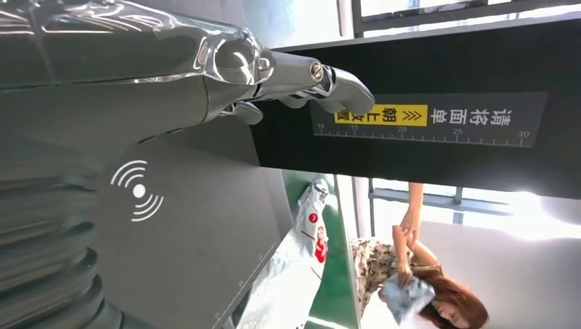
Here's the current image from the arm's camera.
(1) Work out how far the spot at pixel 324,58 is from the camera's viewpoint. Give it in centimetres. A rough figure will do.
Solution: 27 cm
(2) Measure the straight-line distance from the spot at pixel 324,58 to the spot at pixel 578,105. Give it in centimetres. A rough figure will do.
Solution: 19 cm
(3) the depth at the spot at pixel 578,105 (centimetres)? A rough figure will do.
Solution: 20 cm
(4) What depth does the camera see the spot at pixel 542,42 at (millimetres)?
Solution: 191 mm
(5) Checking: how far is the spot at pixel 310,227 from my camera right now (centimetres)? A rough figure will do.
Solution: 45 cm
